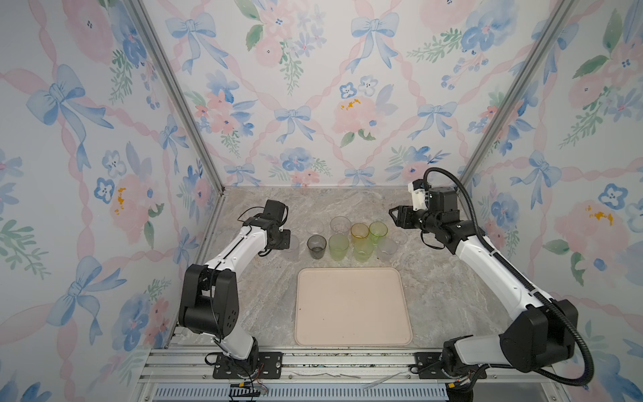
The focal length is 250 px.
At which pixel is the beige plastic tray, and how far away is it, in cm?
(336, 306), 86.9 cm
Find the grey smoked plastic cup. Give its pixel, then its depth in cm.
(316, 245), 104.2 cm
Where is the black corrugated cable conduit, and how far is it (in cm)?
(512, 268), 48.0 cm
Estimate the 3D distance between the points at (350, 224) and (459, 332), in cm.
51.9
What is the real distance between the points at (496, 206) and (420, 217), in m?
0.534
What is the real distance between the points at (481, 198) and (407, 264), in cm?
47.9
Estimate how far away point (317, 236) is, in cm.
99.1
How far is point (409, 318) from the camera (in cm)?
83.9
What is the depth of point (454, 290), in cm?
91.6
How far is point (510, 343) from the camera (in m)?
0.455
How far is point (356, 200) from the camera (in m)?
1.204
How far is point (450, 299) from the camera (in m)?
0.893
